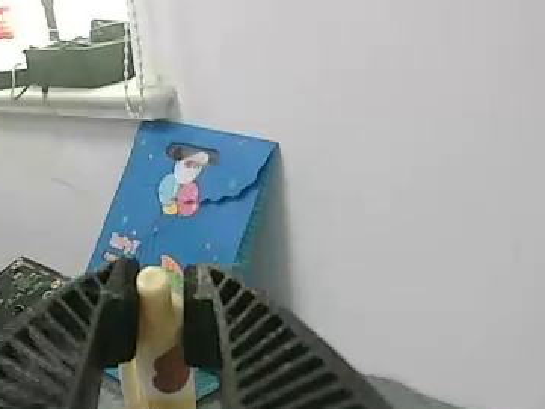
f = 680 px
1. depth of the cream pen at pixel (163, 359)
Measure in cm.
12.8
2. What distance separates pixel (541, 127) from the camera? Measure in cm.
49.5
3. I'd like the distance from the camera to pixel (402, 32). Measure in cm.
54.2
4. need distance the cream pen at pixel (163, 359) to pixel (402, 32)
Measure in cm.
46.2
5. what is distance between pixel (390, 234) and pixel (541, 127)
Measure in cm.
16.1
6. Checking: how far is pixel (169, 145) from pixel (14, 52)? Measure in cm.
43.4
